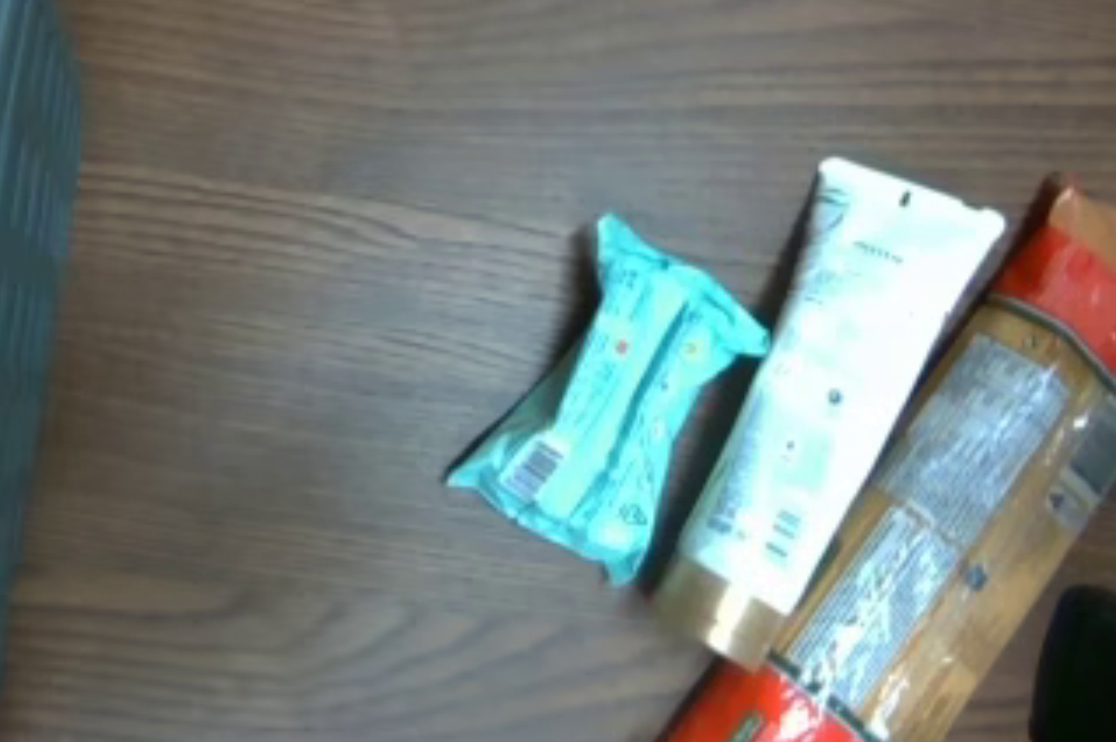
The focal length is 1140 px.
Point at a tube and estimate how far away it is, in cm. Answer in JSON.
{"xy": [900, 239], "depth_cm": 46.6}
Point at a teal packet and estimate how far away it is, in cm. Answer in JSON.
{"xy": [568, 467], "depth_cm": 43.8}
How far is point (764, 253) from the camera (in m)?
0.490
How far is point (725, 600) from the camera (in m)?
0.427
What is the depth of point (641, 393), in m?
0.447
